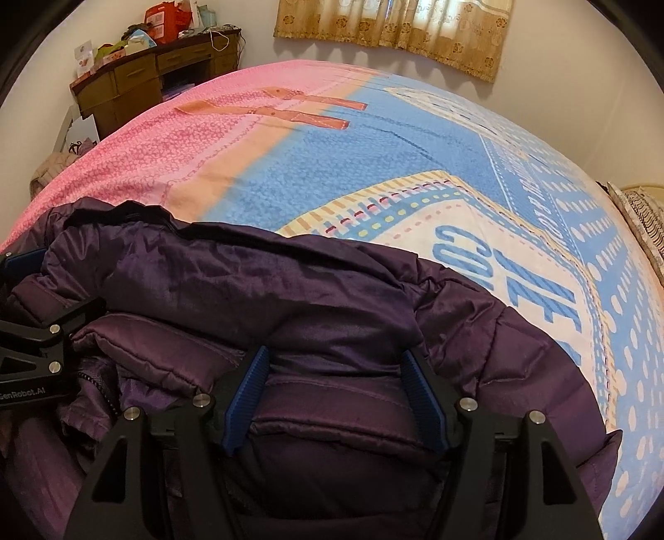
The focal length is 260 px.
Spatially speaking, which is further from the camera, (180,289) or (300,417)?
(180,289)

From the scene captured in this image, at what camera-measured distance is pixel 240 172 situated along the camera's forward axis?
176 millimetres

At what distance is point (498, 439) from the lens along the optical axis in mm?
55

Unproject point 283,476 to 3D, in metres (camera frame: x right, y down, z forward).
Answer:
(-0.018, 0.069, 0.071)

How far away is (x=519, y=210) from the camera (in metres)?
0.210

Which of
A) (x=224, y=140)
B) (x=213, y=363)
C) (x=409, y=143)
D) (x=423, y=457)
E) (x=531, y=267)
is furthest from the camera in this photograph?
(x=409, y=143)

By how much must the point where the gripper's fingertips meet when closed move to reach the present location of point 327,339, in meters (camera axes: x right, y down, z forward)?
(-0.004, -0.015, -0.029)

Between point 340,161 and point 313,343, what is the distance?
0.162m

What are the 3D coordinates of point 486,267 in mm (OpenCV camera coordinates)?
(103, -12, 152)

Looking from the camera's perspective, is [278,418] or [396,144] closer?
[278,418]

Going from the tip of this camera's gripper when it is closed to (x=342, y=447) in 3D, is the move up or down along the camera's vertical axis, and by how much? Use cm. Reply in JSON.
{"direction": "down", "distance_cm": 2.3}

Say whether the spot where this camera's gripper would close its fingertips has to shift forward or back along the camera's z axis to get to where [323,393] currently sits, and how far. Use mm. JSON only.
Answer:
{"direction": "back", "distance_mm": 36}

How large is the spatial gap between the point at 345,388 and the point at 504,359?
0.076 metres

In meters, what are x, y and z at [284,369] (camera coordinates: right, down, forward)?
(-0.022, 0.036, 0.103)

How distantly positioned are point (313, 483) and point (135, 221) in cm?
17.6

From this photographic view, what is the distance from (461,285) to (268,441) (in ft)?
0.374

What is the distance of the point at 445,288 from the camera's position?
0.387 feet

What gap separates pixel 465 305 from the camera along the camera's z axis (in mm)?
112

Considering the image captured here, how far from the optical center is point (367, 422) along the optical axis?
0.266 ft

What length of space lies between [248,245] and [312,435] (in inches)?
3.49

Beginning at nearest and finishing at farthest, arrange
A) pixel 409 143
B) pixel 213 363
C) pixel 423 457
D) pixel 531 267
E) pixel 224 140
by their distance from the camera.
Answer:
pixel 423 457 < pixel 213 363 < pixel 531 267 < pixel 224 140 < pixel 409 143

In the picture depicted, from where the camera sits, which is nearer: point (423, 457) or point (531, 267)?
point (423, 457)

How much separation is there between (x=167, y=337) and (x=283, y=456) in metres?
0.077

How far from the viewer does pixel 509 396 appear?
88 mm

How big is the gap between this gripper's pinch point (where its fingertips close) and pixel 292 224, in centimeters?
8.0

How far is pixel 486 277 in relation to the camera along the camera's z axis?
0.482 ft

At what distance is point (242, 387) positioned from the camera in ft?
0.250
